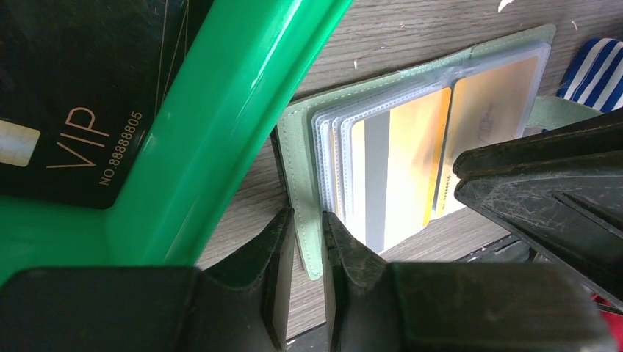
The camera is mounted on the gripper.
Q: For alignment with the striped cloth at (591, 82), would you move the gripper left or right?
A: right
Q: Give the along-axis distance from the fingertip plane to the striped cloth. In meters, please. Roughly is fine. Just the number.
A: 0.08
